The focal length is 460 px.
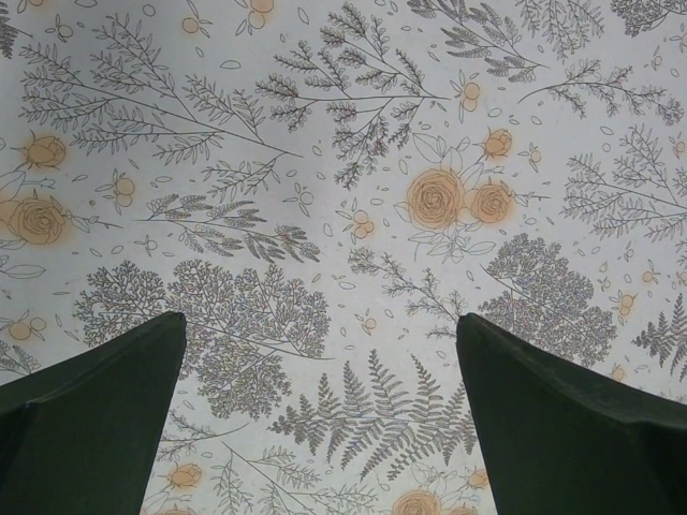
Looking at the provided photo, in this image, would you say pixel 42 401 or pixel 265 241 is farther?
pixel 265 241

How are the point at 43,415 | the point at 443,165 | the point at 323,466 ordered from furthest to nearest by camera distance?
the point at 323,466 → the point at 443,165 → the point at 43,415

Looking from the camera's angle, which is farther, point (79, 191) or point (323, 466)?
point (323, 466)

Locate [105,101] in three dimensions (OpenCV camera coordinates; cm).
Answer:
(-13.2, -8.7, 25.1)

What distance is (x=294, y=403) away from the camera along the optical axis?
1.020 ft

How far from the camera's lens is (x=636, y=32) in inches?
12.41

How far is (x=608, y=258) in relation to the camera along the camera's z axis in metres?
0.345

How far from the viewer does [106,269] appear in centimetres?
26.8

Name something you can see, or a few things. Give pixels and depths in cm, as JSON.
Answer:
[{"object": "floral tablecloth", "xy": [322, 161], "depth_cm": 28.4}]

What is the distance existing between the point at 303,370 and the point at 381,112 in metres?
0.174

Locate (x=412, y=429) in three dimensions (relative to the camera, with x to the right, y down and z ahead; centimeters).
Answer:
(5.0, 12.5, 33.6)

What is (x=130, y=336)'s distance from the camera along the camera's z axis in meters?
0.117

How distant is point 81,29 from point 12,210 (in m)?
0.107

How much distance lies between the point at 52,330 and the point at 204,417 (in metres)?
0.108

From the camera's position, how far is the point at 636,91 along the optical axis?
324mm

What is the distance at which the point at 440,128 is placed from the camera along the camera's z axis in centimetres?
29.7

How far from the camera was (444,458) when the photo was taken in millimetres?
347

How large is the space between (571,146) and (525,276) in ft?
0.309
